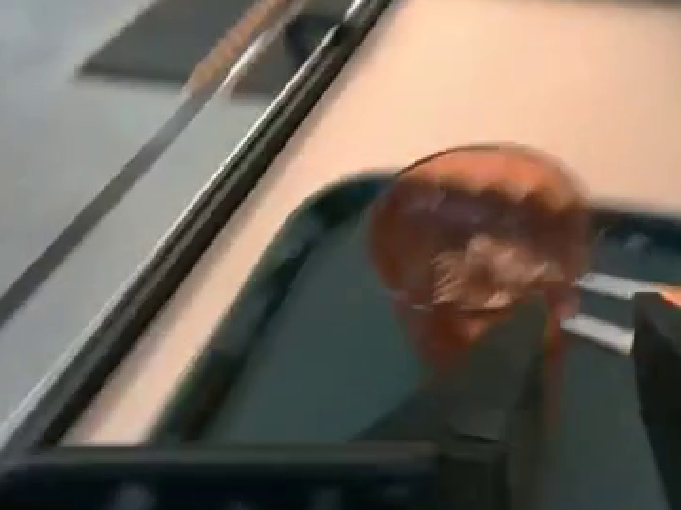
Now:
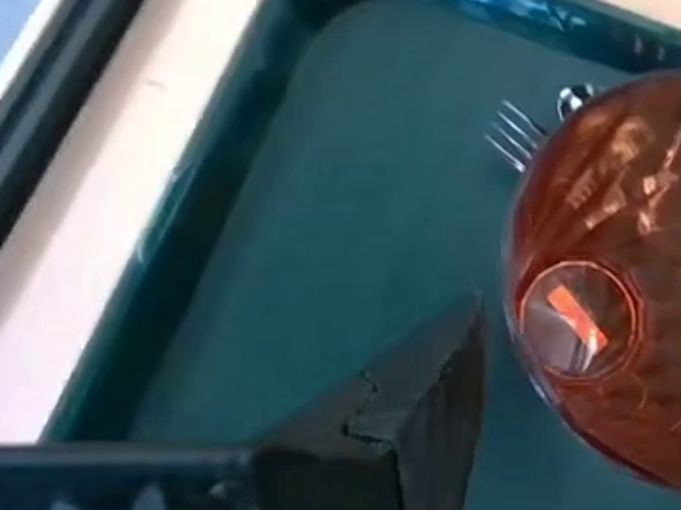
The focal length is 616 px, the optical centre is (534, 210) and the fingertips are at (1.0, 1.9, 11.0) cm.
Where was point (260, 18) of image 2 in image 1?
[288, 224]
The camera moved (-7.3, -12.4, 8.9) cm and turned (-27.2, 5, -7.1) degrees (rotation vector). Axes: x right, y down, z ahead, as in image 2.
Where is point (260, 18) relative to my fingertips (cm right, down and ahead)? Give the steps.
Match in image 1: (288, 224)
Lens distortion: small
Corrected for the turn = (288, 224) rotated by (27.2, -5, 7.1) degrees = (206, -137)
Parallax in y = -137 - 18 = -155 px
Pixels from centre = -137 - 210 = -347 px
Depth = (focal length * move down - pixels from centre * move ahead) / parallax = (616 * (-12.4) - (-347) * 8.9) / (-155) = (-7638.4 - (-3088.3)) / (-155) = -4550.1 / (-155) = 29.4 cm
Right of the camera ~ -13.2 cm
Down from the camera ~ -9.3 cm
Offset = (right, down, depth) - fingertips = (-13.2, -9.3, 29.4) - (1.0, 1.9, 11.0) = (-14.2, -11.2, 18.4) cm
Would closing now pinch that exact spot? no
